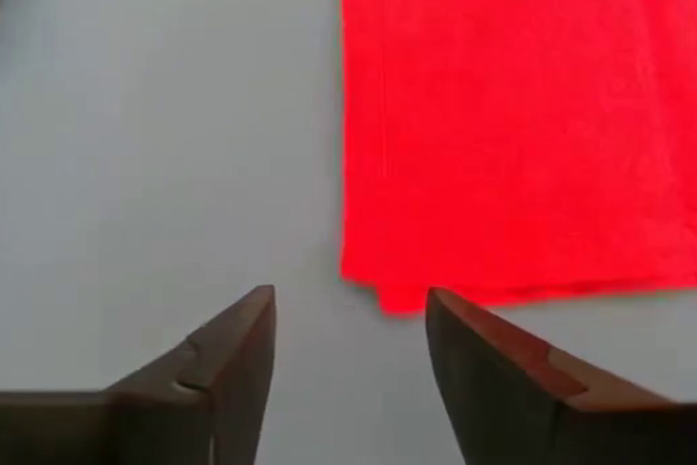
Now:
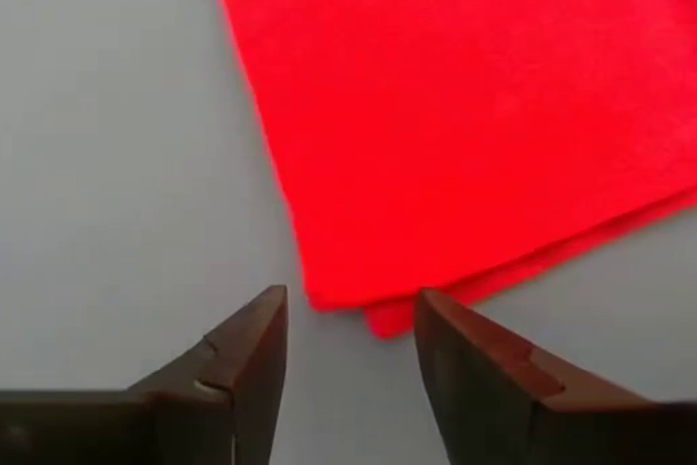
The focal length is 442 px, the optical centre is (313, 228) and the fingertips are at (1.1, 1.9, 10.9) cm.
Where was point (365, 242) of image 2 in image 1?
[401, 243]
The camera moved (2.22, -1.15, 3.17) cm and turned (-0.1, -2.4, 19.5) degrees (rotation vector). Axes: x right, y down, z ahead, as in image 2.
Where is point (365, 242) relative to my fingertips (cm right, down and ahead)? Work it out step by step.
In image 1: (401, 243)
Lens distortion: small
Corrected for the turn = (401, 243) rotated by (0.1, 2.4, -19.5) degrees = (420, 209)
Disparity in x = 420 - 365 = 55 px
Pixels from centre = 420 - 313 = 107 px
Depth = (focal length * move right - pixels from centre * move ahead) / disparity = (442 * 2.22 - 107 * 3.17) / 55 = (981.24 - 339.19) / 55 = 642.05 / 55 = 11.7 cm
Right of the camera = (x - centre x) * depth / focal length = (365 - 313) * 11.7 / 442 = 1.4 cm
Down from the camera = (y - centre y) * depth / focal length = (242 - 228) * 11.7 / 442 = 0.4 cm
From the fingertips = (right, down, depth) - fingertips = (1.4, 0.4, 11.7) - (1.1, 1.9, 10.9) = (0.3, -1.5, 0.8) cm
Between the fingers? maybe
